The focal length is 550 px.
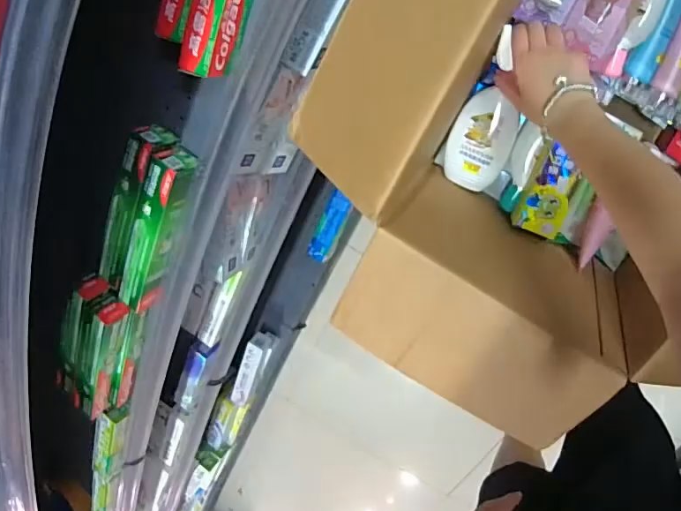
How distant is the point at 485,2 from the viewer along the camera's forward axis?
0.390 m

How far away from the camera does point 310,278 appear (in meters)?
1.307

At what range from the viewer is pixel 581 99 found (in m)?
0.448

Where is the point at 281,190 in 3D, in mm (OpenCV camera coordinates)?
(-97, -105, 886)

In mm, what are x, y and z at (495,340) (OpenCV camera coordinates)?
(149, 85, 511)

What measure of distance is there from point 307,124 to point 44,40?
31.1 centimetres

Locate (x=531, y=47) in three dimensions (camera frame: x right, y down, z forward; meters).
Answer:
(0.186, -0.204, 0.484)

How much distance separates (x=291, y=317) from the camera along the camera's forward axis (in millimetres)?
1398

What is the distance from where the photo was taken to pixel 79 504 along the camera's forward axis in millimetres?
992

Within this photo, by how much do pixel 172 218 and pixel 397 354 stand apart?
28.9cm

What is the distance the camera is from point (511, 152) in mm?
643

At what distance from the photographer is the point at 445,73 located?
1.393 ft

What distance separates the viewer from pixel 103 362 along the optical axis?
2.119ft

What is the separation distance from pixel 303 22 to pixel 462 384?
0.479 meters

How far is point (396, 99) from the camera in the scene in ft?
1.474
